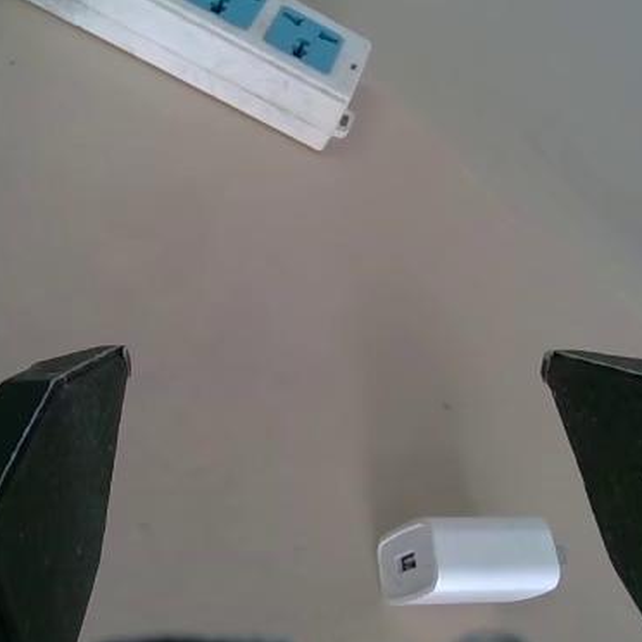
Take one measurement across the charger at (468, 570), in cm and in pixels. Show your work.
True span: about 2.7 cm
Endpoints: (468, 518), (468, 603)
Span in the image = 603 - 518 = 85 px
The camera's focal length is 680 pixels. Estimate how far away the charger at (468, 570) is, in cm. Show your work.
Depth = focal length * true span / span in the image = 680 * 2.7 / 85 = 21.6 cm
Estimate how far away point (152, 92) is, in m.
0.319
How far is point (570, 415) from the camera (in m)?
0.096
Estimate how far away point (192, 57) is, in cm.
30.9
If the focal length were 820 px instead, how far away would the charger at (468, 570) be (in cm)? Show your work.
Depth = focal length * true span / span in the image = 820 * 2.7 / 85 = 26.0 cm
